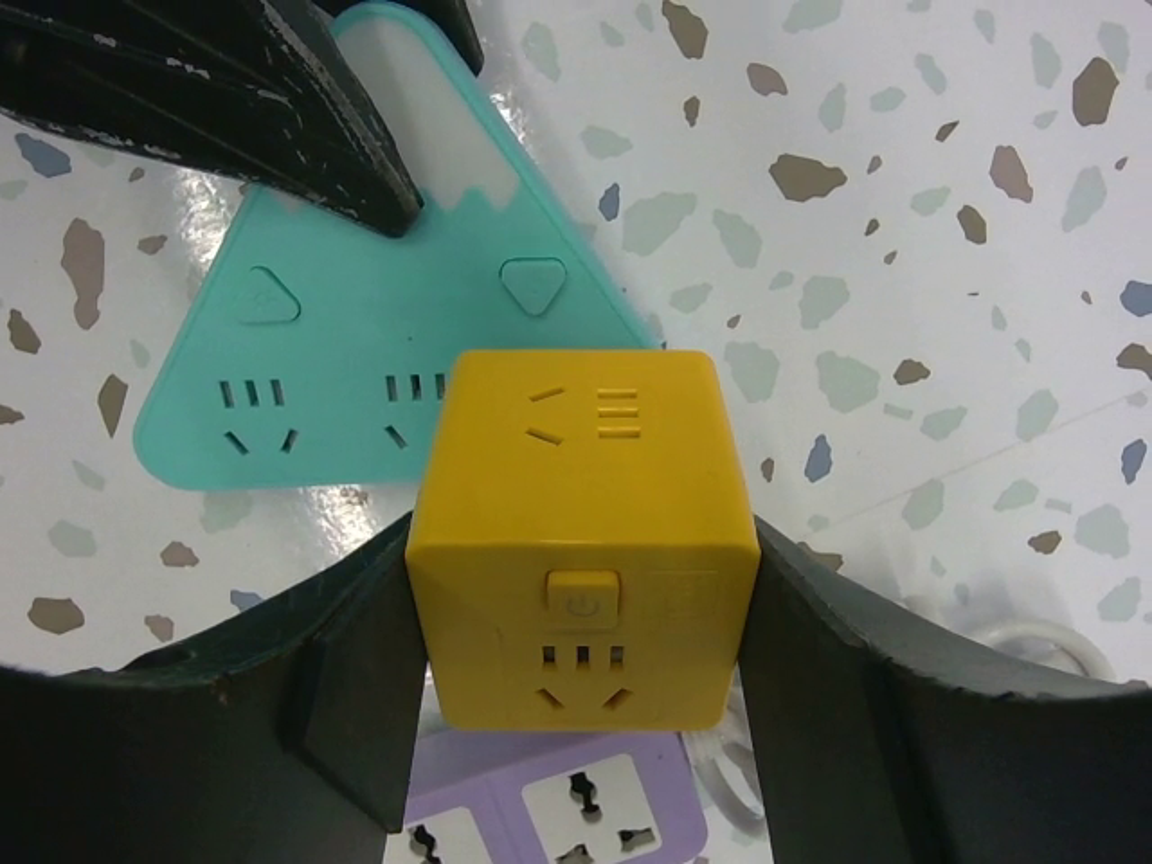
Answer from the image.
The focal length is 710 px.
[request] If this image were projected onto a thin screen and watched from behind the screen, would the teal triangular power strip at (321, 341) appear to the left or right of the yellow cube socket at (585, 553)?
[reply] right
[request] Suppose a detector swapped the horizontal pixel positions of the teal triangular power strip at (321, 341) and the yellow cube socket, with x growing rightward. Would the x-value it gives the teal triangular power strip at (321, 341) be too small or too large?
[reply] too large
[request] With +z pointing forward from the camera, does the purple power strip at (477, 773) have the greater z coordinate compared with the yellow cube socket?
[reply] yes
